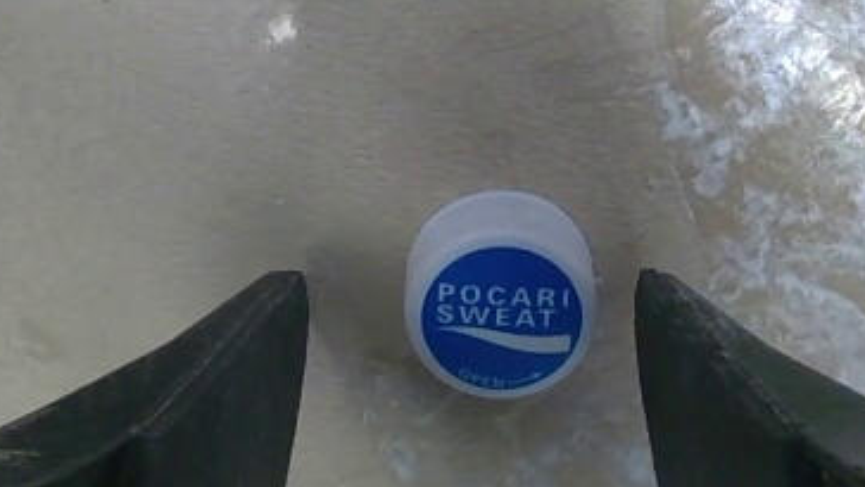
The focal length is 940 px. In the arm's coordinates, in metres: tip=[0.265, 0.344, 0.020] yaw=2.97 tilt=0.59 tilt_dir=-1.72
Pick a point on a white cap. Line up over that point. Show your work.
White cap: at (497, 267)
Where the gripper would land: (468, 293)
Gap right in the image ≈ 0.005 m
Gap up in the image ≈ 0.008 m
Image right, in the arm's axes = (cos(yaw), sin(yaw)) = (cos(2.97), sin(2.97)) = (-0.985, 0.171)
Image up, in the arm's axes = (-sin(yaw), cos(yaw)) = (-0.171, -0.985)
Move = gap right × image right + gap up × image up = 0.005 × (-0.985, 0.171) + 0.008 × (-0.171, -0.985) = (-0.006, -0.007) m
Goal = tip + move = (0.265, 0.344) + (-0.006, -0.007) = (0.259, 0.337) m
Distance to move = √((-0.006)² + (-0.007)²) = 0.009 m
Lined up to begin with (within 0.02 m)? 0.009 < 0.02, so yes
